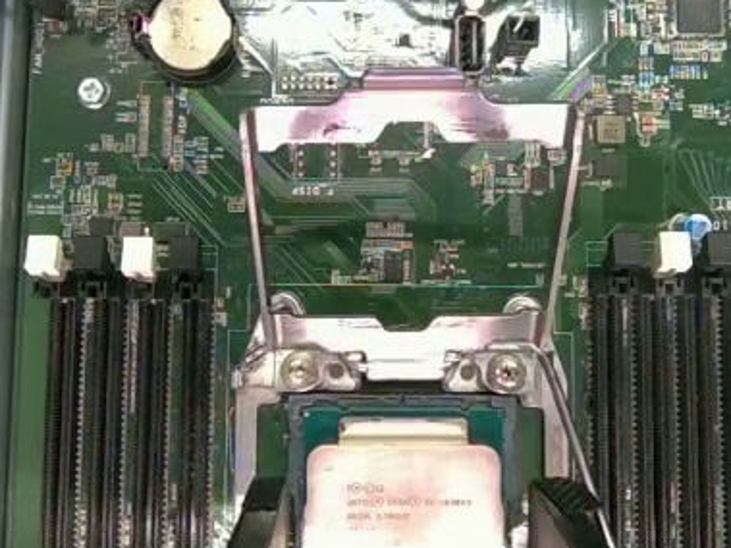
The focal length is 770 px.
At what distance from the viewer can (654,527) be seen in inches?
6.97

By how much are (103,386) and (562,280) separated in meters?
0.109

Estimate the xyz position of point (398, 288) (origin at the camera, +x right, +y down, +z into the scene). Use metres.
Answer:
(0.008, 0.003, 0.180)

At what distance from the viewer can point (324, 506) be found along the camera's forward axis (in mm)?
171

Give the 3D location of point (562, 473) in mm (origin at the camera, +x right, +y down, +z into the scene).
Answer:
(44, 45, 177)

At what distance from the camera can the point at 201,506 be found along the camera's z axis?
178mm

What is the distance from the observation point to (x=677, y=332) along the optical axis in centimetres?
17.6

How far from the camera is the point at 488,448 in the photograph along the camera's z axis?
171mm

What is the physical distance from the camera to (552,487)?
0.479ft

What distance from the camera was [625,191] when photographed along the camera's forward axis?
7.11 inches

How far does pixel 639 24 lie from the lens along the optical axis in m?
0.182

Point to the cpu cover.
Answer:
(409,118)

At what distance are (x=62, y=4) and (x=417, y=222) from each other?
0.100 m

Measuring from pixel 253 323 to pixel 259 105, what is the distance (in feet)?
0.168

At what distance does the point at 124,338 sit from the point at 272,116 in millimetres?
61
